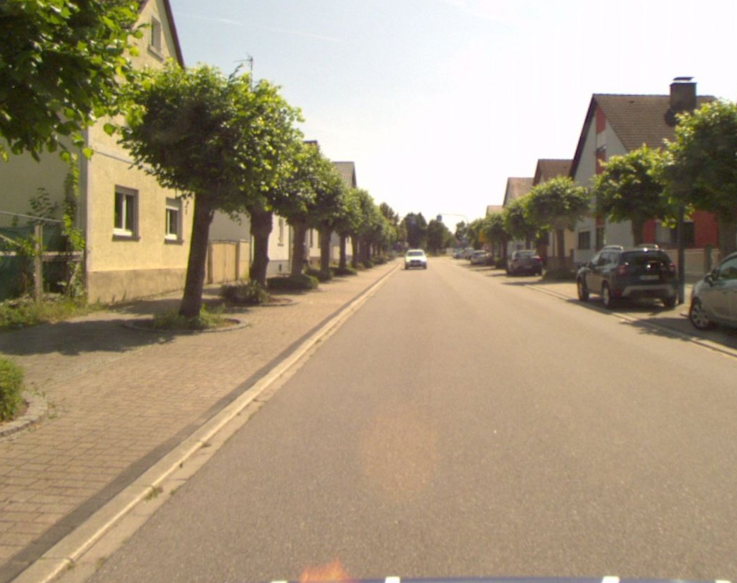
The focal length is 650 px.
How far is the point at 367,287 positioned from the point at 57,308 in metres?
14.8

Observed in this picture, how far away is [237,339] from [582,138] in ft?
108

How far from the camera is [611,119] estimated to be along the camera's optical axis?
3340cm

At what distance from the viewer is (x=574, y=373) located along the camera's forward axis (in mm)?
8630

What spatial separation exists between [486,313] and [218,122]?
27.0 feet

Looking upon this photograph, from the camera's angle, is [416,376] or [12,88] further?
[416,376]

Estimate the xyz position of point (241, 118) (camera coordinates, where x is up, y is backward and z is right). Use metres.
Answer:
(3.22, -11.94, -2.33)

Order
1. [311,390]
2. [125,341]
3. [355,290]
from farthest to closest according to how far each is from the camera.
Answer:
[355,290], [125,341], [311,390]

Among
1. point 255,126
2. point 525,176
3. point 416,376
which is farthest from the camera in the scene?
point 525,176

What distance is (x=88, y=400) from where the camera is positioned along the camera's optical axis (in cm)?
734

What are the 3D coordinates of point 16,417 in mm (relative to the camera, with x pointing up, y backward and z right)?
(-1116, -6033, -3152)

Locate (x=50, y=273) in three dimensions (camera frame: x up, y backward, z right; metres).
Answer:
(0.40, -14.08, -6.75)

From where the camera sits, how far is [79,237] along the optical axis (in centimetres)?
1507

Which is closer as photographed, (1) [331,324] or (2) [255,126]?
(2) [255,126]

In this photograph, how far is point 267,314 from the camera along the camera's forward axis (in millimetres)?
16046

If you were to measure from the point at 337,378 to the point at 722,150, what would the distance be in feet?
34.2

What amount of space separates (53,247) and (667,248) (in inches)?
943

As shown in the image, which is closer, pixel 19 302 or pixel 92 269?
pixel 19 302

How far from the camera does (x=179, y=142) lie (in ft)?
38.1

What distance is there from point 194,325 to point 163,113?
396 centimetres

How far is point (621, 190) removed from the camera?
20276 mm

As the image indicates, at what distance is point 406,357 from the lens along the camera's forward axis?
10.1 meters

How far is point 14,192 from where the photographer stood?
52.4 feet
